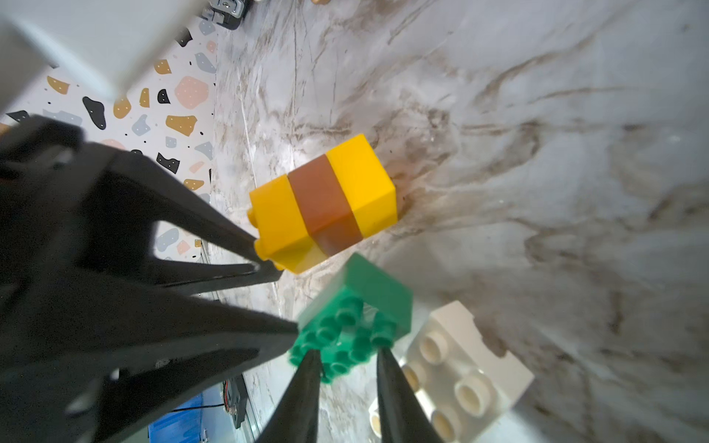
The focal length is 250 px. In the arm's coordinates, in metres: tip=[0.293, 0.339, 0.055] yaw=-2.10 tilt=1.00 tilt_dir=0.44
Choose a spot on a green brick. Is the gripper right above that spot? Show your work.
Green brick: pixel (355, 319)
Spot straight below the gripper: (363, 356)
Error right in the picture ≈ 0.003 m
Error up in the picture ≈ 0.015 m
Picture right, in the arm's axes = (cos(yaw), sin(yaw)) = (cos(-2.10), sin(-2.10)) = (-0.505, -0.863)
Picture up, in the arm's axes = (-sin(yaw), cos(yaw)) = (0.863, -0.505)
Move = error right · picture right + error up · picture up = 0.003 · (-0.505, -0.863) + 0.015 · (0.863, -0.505) = (0.011, -0.010) m
Target = tip + move = (0.293, 0.339) + (0.011, -0.010) = (0.304, 0.329) m
Length of the move = √(0.011² + (-0.010)²) = 0.015 m
Lined up (within 0.02 m)? 0.015 < 0.02, so yes
